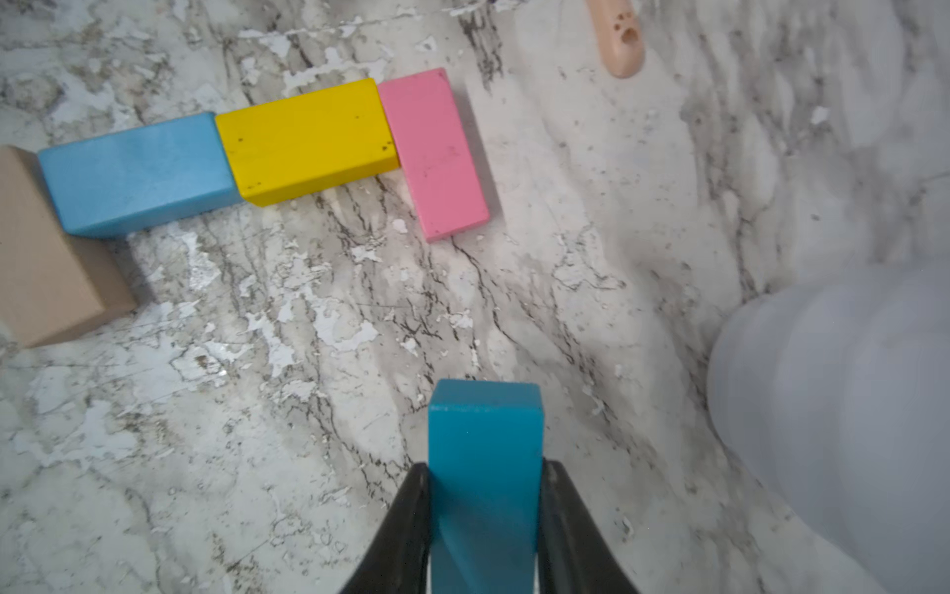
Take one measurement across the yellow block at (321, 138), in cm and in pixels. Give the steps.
Physical span ≈ 6.0 cm
Edges: (229, 164), (386, 120)
Apparent span = √((386 - 229)² + (164 - 120)²) = 163 px
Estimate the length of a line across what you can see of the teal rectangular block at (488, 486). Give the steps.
Physical span ≈ 2.7 cm
Edges: (432, 486), (539, 486)
Apparent span = 539 - 432 = 107 px
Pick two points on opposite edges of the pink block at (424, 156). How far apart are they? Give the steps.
Physical span ≈ 2.8 cm
Edges: (401, 164), (467, 144)
Apparent span = √((467 - 401)² + (164 - 144)²) = 69 px
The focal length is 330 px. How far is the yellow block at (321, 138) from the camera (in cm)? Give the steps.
Depth = focal length · physical span / apparent span = 330 · 6.0 / 163 = 12.1 cm
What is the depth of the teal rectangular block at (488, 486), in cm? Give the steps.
Depth = focal length · physical span / apparent span = 330 · 2.7 / 107 = 8.3 cm
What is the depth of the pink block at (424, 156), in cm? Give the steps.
Depth = focal length · physical span / apparent span = 330 · 2.8 / 69 = 13.4 cm
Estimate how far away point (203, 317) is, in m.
0.136
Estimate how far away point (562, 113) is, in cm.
16.0
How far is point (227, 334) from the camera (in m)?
0.137
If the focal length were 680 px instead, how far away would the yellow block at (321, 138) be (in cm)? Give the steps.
Depth = focal length · physical span / apparent span = 680 · 6.0 / 163 = 25.0 cm
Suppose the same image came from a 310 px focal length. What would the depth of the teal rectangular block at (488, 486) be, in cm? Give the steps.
Depth = focal length · physical span / apparent span = 310 · 2.7 / 107 = 7.8 cm
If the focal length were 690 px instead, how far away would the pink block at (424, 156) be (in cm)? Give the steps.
Depth = focal length · physical span / apparent span = 690 · 2.8 / 69 = 28.0 cm
